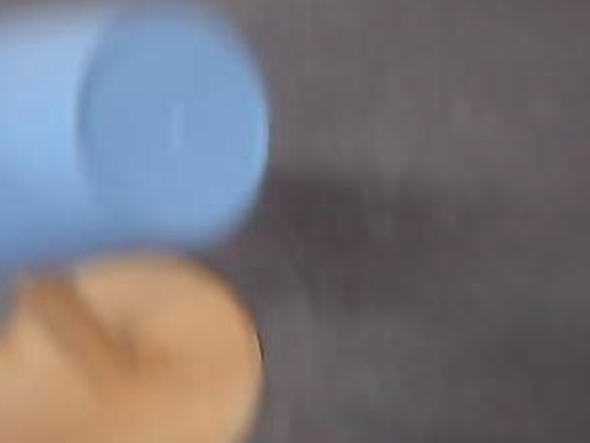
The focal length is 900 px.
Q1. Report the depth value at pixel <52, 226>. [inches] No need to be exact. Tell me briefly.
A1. The range from the camera to pixel <52, 226> is 8in.

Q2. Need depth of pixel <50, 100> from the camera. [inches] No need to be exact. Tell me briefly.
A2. Pixel <50, 100> is at a depth of 8in.

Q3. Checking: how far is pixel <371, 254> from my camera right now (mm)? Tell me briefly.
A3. Measured from the camera, pixel <371, 254> is 474mm away.

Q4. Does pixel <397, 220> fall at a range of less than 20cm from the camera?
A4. no

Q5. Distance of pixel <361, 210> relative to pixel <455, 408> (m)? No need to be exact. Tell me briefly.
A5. Measured point to point, pixel <455, 408> and pixel <361, 210> are 0.13m apart.

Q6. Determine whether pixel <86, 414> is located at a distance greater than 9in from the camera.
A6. yes

